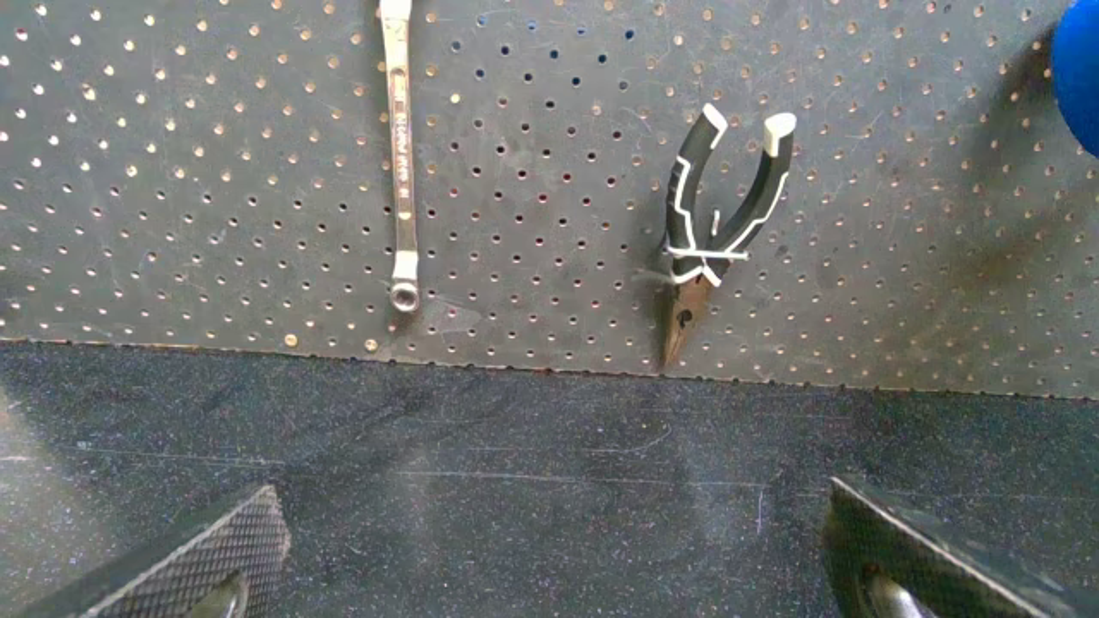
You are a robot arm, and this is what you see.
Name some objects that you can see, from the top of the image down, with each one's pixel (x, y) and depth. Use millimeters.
black perforated pegboard: [203, 174]; 314 mm
black and white pliers: [703, 246]; 340 mm
silver combination wrench: [406, 266]; 330 mm

